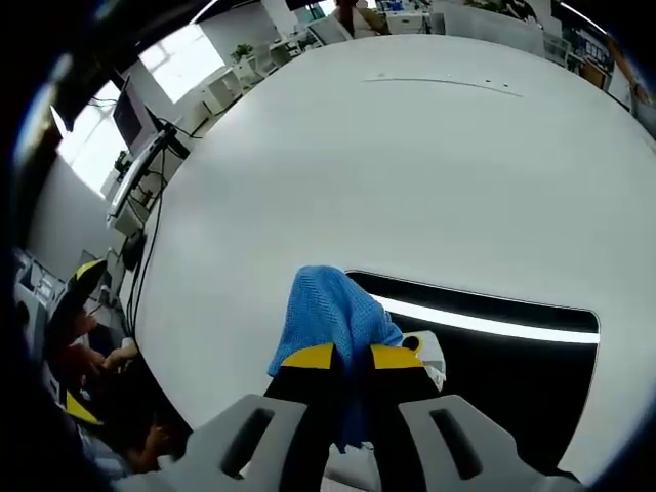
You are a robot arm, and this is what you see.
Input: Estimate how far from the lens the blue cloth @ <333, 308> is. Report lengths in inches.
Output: The camera is 4.5 in from the blue cloth @ <333, 308>.
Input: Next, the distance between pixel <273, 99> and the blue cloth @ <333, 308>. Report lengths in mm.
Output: roughly 500 mm
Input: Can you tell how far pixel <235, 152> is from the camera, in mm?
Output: Approximately 321 mm.
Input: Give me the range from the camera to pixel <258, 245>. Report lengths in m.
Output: 0.205 m.
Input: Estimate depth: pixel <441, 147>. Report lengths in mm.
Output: Roughly 194 mm.
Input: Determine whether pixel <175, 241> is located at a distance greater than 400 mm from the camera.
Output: no
